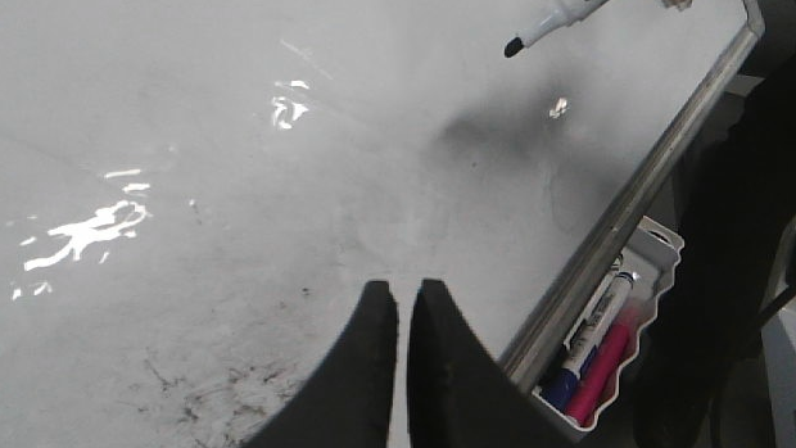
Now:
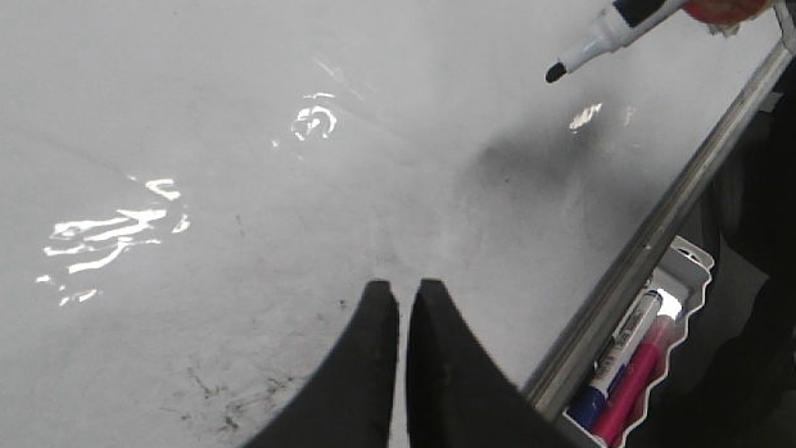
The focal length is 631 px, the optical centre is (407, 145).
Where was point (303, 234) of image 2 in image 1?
[264, 222]
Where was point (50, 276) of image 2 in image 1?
[1, 270]
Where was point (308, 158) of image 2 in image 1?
[268, 145]
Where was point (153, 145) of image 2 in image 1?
[103, 134]
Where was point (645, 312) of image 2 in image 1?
[616, 294]
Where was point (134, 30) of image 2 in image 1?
[80, 15]
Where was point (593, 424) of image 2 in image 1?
[566, 404]
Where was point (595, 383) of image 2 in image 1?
[567, 364]
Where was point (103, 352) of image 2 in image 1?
[55, 346]
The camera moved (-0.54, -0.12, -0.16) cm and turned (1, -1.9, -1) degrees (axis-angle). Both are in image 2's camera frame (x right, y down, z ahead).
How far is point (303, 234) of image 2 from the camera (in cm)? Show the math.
Match in image 1: (264, 222)
Lens distortion: small
Without the rotation = (264, 222) rotated by (-1, 1.9, 1) degrees = (284, 230)
Parallax in x = 284 - 303 = -19 px
Pixels from centre = 284 - 407 = -123 px
Depth = (focal length * move right - pixels from centre * move ahead) / parallax = (631 * (-0.54) - (-123) * (-0.16)) / (-19) = (-340.74 - 19.68) / (-19) = -360.42 / (-19) = 19.0 cm
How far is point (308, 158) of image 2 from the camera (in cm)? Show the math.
Match in image 1: (268, 145)
Lens distortion: small
Without the rotation = (268, 145) rotated by (-1, 1.9, 1) degrees = (290, 154)
Parallax in x = 290 - 308 = -18 px
Pixels from centre = 290 - 407 = -117 px
Depth = (focal length * move right - pixels from centre * move ahead) / parallax = (631 * (-0.54) - (-117) * (-0.16)) / (-18) = (-340.74 - 18.72) / (-18) = -359.46 / (-18) = 20.0 cm
